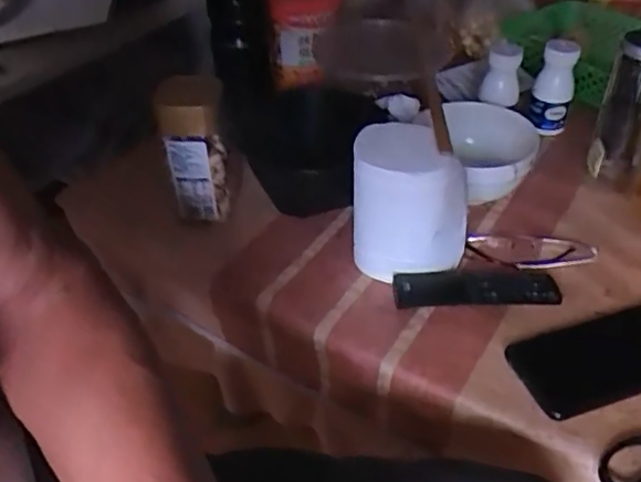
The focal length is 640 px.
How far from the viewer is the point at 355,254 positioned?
0.62 metres

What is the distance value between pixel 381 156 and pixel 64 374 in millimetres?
315

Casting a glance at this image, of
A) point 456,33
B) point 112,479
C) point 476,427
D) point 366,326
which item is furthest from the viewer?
point 456,33

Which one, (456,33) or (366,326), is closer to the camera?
(366,326)

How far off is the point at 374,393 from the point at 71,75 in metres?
0.70

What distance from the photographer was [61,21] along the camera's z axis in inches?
30.06

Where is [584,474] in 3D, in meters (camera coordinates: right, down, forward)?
(0.194, 0.172, 0.473)

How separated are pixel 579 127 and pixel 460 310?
36.2 centimetres

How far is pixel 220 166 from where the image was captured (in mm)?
643

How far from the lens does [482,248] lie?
637mm

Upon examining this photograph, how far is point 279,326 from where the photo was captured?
1.958 feet

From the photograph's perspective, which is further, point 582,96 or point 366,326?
point 582,96

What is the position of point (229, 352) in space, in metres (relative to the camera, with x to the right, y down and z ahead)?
(-0.097, 0.118, 0.680)

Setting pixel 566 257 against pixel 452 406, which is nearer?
pixel 452 406

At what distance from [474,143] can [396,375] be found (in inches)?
12.33

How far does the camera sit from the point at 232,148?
26.73 inches

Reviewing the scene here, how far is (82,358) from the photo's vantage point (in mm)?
334

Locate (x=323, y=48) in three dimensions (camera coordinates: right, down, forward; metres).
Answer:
(0.004, -0.252, 0.839)

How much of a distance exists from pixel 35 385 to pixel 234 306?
30.2 centimetres

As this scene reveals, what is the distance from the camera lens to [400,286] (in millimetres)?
581

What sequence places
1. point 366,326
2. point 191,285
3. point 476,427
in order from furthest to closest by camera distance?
point 191,285, point 366,326, point 476,427

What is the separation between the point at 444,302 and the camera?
1.897 feet

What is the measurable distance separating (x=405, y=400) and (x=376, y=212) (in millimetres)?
166
